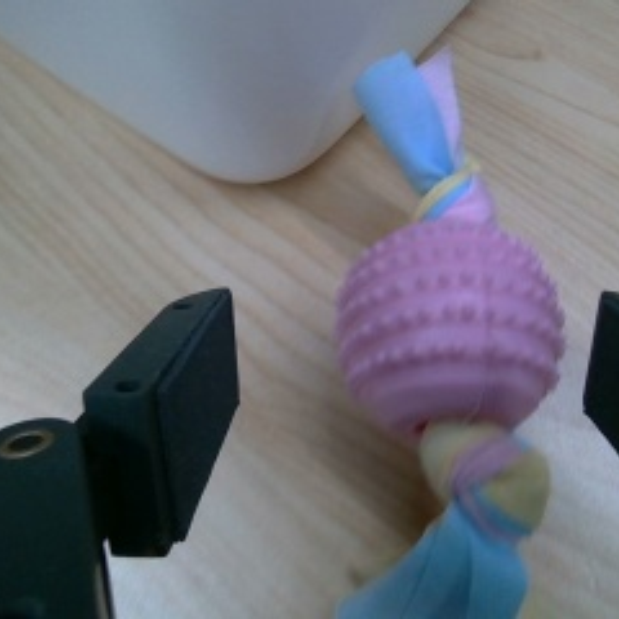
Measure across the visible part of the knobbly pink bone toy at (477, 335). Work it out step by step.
Physical size: about 5.2 cm
Edges: (336, 335), (560, 335)
Size in the image = 560 - 336 = 224 px
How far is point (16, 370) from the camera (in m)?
0.166
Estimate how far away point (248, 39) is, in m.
0.125
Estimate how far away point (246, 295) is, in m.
0.177
